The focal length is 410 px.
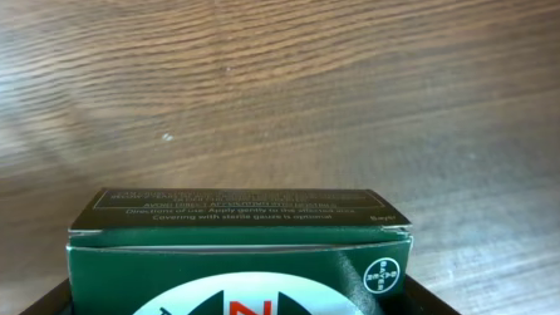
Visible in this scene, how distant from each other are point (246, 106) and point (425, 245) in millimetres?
118

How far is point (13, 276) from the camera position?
0.201 m

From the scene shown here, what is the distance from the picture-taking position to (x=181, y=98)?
0.635 ft

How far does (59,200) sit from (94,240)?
0.490 feet

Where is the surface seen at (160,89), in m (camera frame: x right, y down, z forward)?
(-0.058, -0.033, 0.192)

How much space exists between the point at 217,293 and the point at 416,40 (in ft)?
0.557

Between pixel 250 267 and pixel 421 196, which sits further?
pixel 421 196

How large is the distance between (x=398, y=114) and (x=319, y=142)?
4.2cm

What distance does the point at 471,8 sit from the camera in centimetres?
20.0

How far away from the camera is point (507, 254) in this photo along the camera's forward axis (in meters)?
0.226

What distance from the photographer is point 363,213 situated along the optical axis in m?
0.082

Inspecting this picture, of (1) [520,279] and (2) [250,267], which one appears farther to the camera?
(1) [520,279]

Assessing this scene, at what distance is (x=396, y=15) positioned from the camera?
0.647 ft

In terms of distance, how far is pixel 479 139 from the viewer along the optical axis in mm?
213

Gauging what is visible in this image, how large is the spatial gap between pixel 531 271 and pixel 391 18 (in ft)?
0.507

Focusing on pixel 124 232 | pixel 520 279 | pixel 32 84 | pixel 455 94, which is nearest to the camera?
pixel 124 232

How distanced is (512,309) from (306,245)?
20.9 cm

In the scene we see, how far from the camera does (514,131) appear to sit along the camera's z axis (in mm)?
214

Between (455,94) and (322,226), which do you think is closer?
(322,226)

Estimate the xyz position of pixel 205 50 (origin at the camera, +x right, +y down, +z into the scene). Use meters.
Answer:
(-0.036, -0.051, 0.191)

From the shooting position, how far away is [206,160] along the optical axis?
0.200 metres

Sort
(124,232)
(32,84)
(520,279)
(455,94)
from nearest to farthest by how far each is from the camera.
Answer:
(124,232)
(32,84)
(455,94)
(520,279)

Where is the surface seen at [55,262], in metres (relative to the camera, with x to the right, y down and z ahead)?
(-0.114, 0.054, 0.202)
